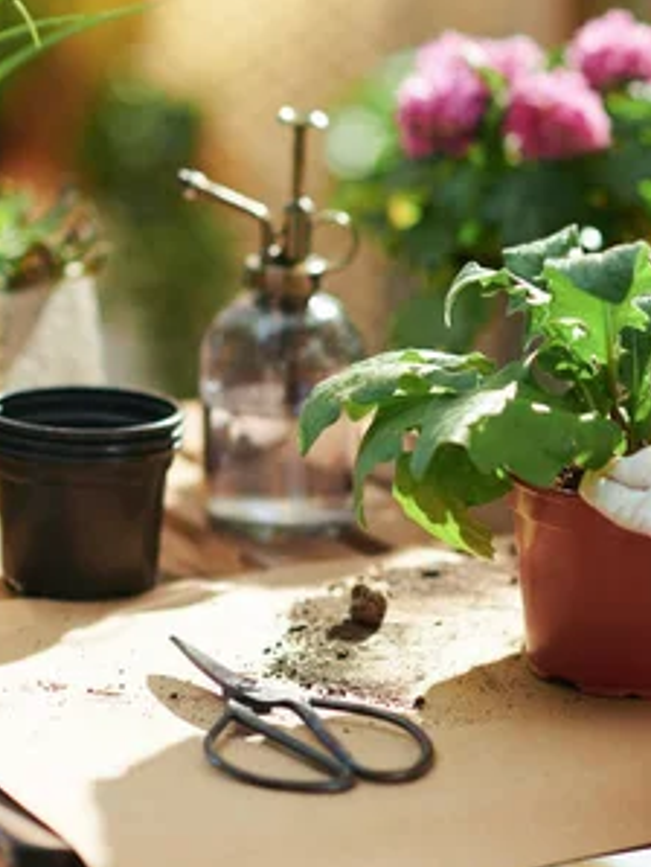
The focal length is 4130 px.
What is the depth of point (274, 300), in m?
2.314
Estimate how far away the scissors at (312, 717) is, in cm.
196.1
